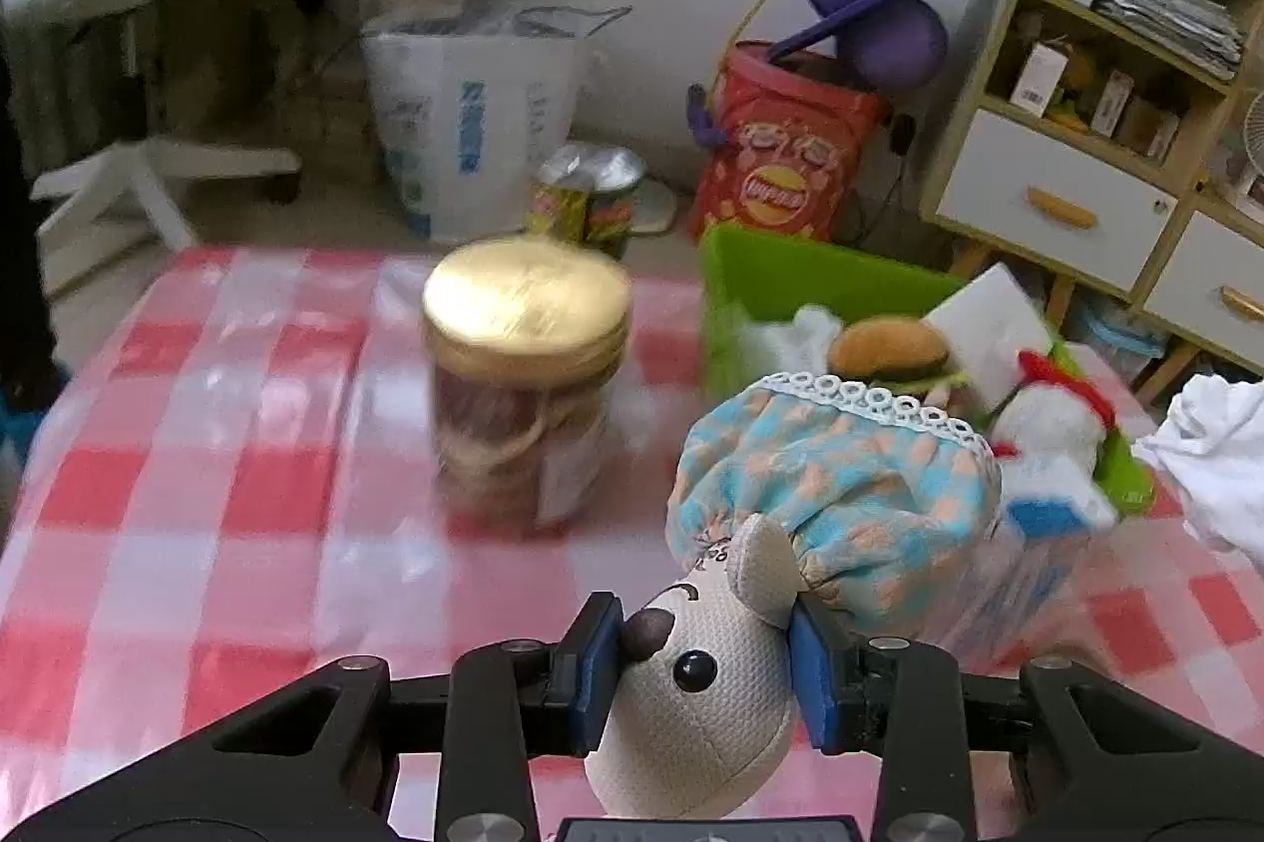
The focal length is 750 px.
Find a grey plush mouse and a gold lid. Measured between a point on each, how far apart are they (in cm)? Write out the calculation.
Grey plush mouse: at (702, 716), depth ≈ 12.5 cm
Gold lid: at (527, 296), depth ≈ 27.9 cm
Difference across the image ≈ 12.5 cm
Depth difference = 27.9 − 12.5 = 15.4 cm
Straight-line distance = √(difference across the image² + depth difference²) = √(12.5² + 15.4²) = 19.8 cm
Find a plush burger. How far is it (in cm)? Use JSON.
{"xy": [897, 357], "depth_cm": 38.2}
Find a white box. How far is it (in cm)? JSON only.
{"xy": [997, 312], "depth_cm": 45.0}
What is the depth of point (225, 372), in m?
0.354
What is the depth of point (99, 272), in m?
0.850
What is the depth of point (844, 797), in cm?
26.6
